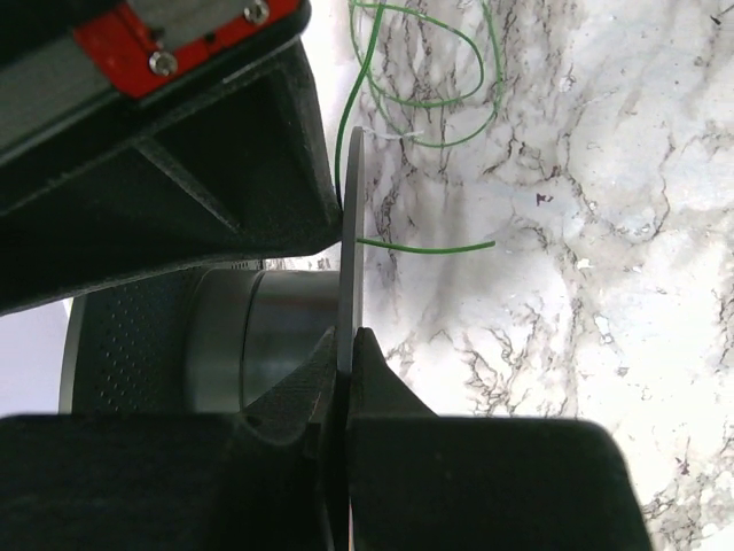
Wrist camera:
quick check: the point at <498, 335> or the point at <486, 20> closer to cam?
The nearer one is the point at <486, 20>.
For the log: distance between the point at <398, 118> and the point at <486, 20>?
I'd say 0.073m.
camera to the point at <374, 203> distance pls
0.313m.
Along the camera's depth axis, how much farther is the point at <31, 375> than the point at <578, 51>?
By about 0.354m.
Tell me how far it is between the point at <578, 51> and the point at <444, 79>.
They're about 0.071m apart.
